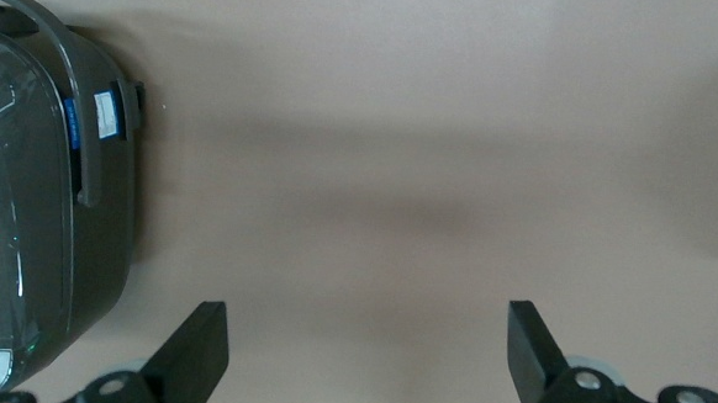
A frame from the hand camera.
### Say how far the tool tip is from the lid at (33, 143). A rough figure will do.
40cm.

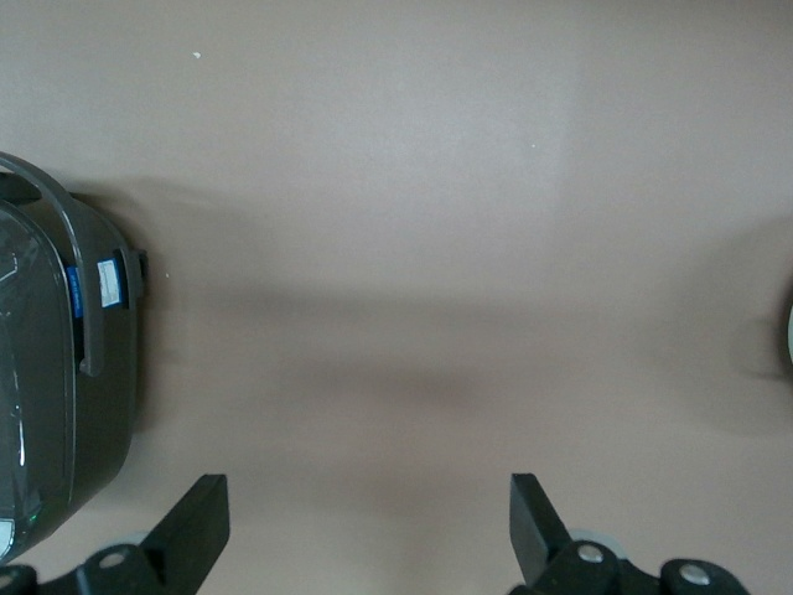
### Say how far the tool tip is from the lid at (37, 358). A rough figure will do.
40cm.

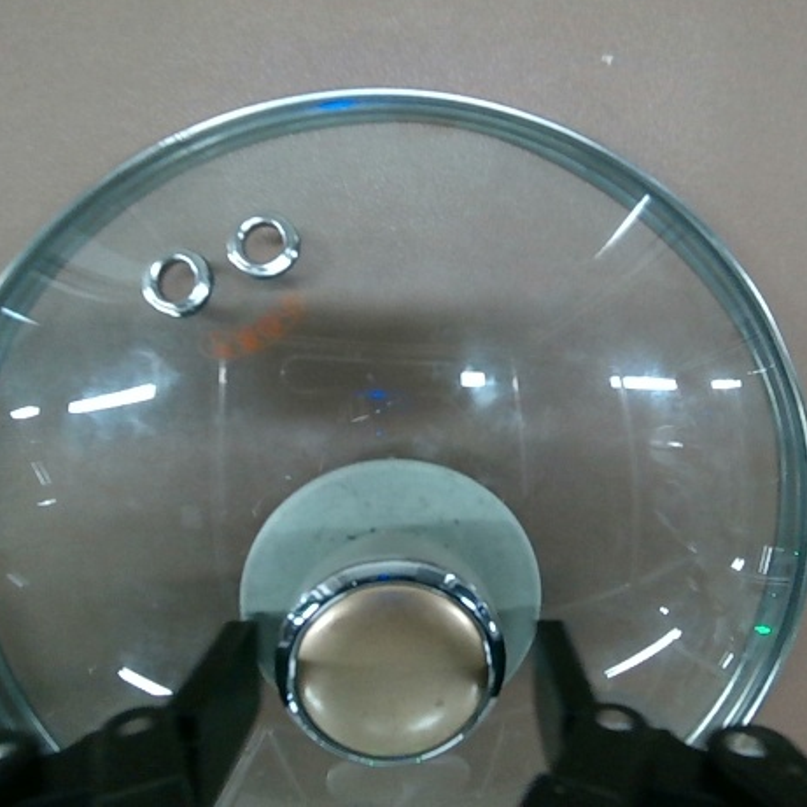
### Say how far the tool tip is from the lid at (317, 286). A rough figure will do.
9cm.

